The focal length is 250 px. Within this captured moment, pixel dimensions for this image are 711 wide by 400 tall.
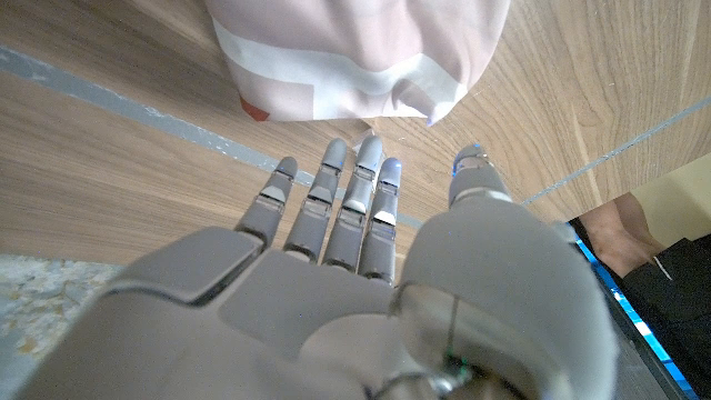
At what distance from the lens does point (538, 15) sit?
0.662 ft

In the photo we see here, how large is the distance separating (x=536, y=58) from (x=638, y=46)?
114mm

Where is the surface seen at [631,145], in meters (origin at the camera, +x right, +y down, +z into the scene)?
(0.422, -0.092, 0.384)

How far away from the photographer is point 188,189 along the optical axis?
0.880 ft

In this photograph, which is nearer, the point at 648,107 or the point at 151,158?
the point at 151,158

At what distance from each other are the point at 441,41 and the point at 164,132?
0.750ft

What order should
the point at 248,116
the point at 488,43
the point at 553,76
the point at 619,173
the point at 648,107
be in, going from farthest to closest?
1. the point at 619,173
2. the point at 648,107
3. the point at 553,76
4. the point at 248,116
5. the point at 488,43

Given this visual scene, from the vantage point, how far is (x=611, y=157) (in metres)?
0.40

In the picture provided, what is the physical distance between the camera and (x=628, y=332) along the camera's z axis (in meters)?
1.26

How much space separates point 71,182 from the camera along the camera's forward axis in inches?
9.14

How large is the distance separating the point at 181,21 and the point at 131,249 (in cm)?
29.6

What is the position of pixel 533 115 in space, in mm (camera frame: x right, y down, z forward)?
(204, -102, 289)

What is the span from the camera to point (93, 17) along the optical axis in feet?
0.49

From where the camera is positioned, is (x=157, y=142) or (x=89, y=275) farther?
(x=89, y=275)

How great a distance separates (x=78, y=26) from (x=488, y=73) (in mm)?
306

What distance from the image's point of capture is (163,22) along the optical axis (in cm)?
15.7

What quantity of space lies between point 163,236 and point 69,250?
103 mm

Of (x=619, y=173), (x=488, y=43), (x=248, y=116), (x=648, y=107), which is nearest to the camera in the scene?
(x=488, y=43)

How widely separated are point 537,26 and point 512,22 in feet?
0.08

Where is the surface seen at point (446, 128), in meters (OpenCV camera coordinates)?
(0.097, -0.083, 0.277)

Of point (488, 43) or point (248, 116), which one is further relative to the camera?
point (248, 116)

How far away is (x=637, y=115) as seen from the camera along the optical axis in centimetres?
33.0

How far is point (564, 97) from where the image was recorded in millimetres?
277
